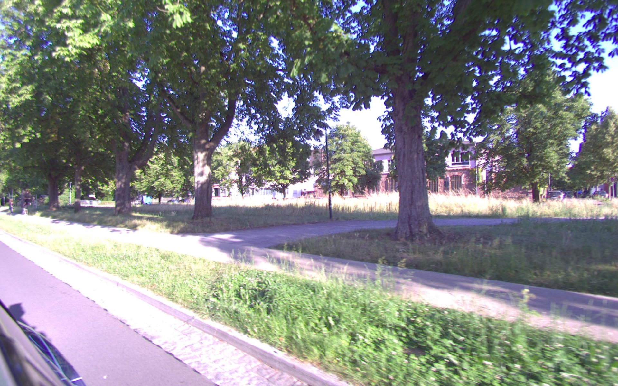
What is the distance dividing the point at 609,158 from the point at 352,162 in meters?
29.6

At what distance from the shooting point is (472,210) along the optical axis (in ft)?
56.7

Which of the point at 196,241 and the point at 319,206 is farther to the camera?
the point at 319,206

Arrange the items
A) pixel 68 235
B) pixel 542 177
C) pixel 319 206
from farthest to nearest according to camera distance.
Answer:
pixel 542 177 → pixel 319 206 → pixel 68 235

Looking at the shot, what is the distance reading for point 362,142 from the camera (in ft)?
123

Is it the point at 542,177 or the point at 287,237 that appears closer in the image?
the point at 287,237

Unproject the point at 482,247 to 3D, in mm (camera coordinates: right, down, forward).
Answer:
(3529, 1062, 6349)

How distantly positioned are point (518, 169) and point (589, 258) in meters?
23.8

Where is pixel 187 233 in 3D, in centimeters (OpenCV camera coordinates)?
(-451, 155, 1239)

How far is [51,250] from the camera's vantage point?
9202 mm

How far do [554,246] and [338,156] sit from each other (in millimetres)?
31313

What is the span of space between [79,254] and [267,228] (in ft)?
19.8

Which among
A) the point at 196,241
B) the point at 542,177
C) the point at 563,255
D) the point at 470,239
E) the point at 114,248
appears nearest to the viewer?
the point at 563,255

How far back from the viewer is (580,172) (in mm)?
25936

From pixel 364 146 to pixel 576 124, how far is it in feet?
62.6

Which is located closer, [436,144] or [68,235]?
[68,235]

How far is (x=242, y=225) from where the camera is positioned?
12798mm

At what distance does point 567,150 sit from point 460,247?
2377 centimetres

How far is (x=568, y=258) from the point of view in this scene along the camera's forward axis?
5187mm

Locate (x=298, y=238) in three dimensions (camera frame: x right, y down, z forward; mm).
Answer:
(-152, 1300, 9221)

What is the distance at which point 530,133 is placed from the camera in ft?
85.2

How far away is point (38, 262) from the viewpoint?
25.2ft

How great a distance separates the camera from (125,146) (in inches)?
848
